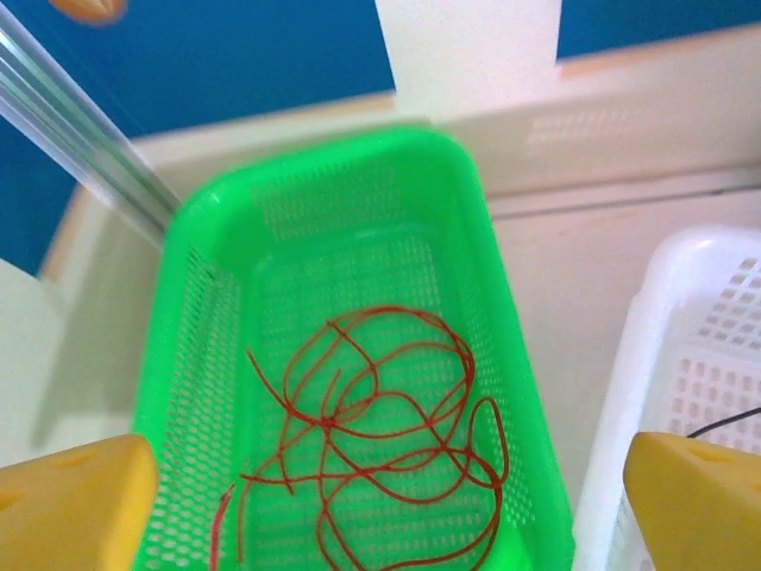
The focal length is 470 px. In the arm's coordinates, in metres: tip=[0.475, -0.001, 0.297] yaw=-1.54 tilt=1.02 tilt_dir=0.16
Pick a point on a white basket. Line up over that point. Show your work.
White basket: pixel (687, 362)
Spot straight below the gripper: (471, 539)
Offset right in the image: about 0.169 m
Offset up in the image: about 0.112 m
Image right, in the arm's axes = (cos(yaw), sin(yaw)) = (cos(-1.54), sin(-1.54)) = (0.031, -1.000)
Image up, in the arm's axes = (-sin(yaw), cos(yaw)) = (1.000, 0.031)
Move = offset right * image right + offset up * image up = 0.169 * (0.031, -1.000) + 0.112 * (1.000, 0.031) = (0.117, -0.166) m
Goal = tip + move = (0.475, -0.001) + (0.117, -0.166) = (0.592, -0.167) m
Distance to move = sqrt(0.117^2 + (-0.166)^2) = 0.203 m
Lined up before the move (within 0.02 m)? 0.203 >= 0.02, so no
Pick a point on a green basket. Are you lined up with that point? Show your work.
Green basket: pixel (307, 237)
Spot straight below the gripper: (471, 539)
Offset right in the image: about -0.134 m
Offset up in the image: about 0.266 m
Image right, in the arm's axes = (cos(yaw), sin(yaw)) = (cos(-1.54), sin(-1.54)) = (0.031, -1.000)
Image up, in the arm's axes = (-sin(yaw), cos(yaw)) = (1.000, 0.031)
Move = offset right * image right + offset up * image up = -0.134 * (0.031, -1.000) + 0.266 * (1.000, 0.031) = (0.262, 0.142) m
Goal = tip + move = (0.475, -0.001) + (0.262, 0.142) = (0.737, 0.141) m
Distance to move = sqrt(0.262^2 + 0.142^2) = 0.298 m
Lined up (within 0.02 m)? 0.298 >= 0.02, so no
